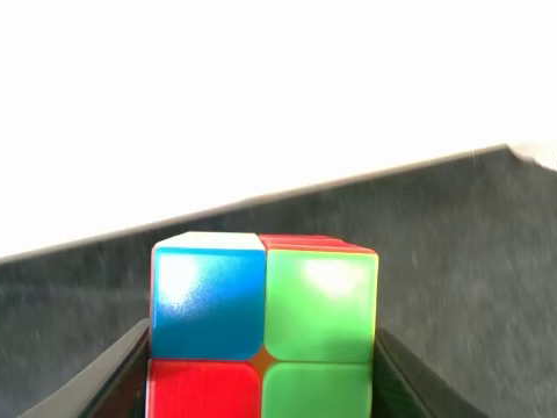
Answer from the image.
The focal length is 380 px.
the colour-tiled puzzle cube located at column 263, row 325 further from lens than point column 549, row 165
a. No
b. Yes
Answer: a. No
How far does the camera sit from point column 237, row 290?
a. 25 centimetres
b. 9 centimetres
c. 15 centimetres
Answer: b. 9 centimetres
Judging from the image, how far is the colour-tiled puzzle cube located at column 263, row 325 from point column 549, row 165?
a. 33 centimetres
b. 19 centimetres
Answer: a. 33 centimetres
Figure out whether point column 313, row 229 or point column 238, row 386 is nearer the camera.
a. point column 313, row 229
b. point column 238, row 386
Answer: b. point column 238, row 386
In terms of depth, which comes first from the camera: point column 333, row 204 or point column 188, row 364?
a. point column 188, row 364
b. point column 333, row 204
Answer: a. point column 188, row 364
